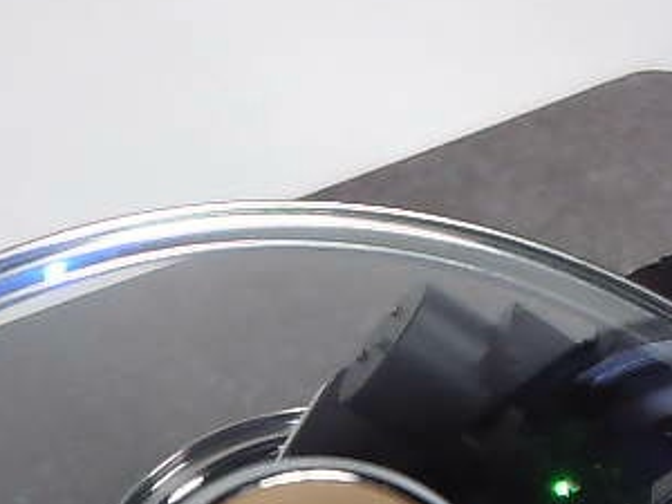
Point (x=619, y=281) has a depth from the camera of 0.191 meters.
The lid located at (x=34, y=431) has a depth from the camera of 0.180 meters.
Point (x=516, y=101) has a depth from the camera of 1.150 meters.
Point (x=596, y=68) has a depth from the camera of 1.200 meters.
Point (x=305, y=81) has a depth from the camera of 0.974 meters.
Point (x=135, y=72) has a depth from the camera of 0.870 meters.
